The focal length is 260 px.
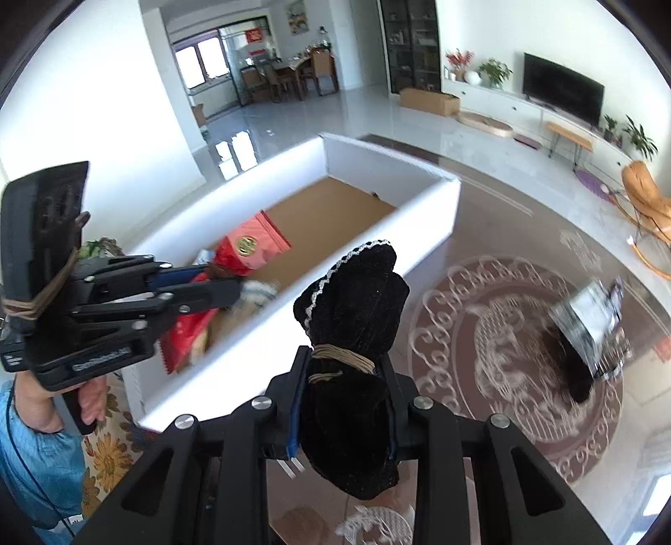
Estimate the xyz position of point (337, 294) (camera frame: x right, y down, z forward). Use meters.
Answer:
(-0.001, 0.002, 0.105)

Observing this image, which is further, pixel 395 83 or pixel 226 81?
pixel 226 81

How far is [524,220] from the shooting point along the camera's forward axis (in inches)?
14.53

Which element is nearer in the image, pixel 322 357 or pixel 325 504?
pixel 322 357

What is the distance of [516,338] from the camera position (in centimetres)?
25.3

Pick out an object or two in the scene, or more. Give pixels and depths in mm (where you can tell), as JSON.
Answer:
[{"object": "black pouch", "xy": [356, 302], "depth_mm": 102}, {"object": "blurred silvery packet", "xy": [587, 318]}, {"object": "box", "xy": [269, 341], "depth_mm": 222}]

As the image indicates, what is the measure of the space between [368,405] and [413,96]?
324.5cm

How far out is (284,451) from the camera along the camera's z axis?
6.2 centimetres

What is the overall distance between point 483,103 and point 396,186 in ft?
9.205

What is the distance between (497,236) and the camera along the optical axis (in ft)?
1.162

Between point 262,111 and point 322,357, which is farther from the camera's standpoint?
point 262,111

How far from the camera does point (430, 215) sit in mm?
307

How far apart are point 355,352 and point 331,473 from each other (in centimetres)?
4.8

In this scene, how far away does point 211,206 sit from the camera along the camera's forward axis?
41.9 centimetres

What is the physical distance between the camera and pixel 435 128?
78.50 inches

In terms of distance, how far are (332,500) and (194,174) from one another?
241.2 cm

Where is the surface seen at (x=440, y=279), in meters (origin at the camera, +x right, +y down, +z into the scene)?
(0.132, -0.012, 0.320)

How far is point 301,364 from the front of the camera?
0.324 feet
